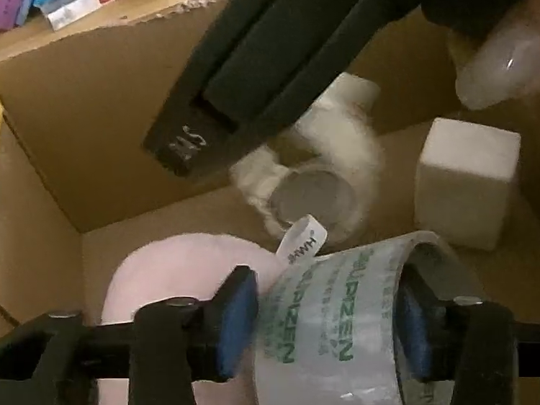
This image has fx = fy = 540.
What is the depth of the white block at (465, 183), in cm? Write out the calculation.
Actual size ≈ 3.9 cm
Edges: (416, 172), (510, 194)
Apparent size = √((510 − 416)² + (194 − 172)²) = 97 px
Distance from the camera = focal length × actual size ÷ apparent size = 540 × 3.9 ÷ 97 = 21.7 cm
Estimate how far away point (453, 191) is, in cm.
21.8
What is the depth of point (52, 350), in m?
0.08
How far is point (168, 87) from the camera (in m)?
0.23
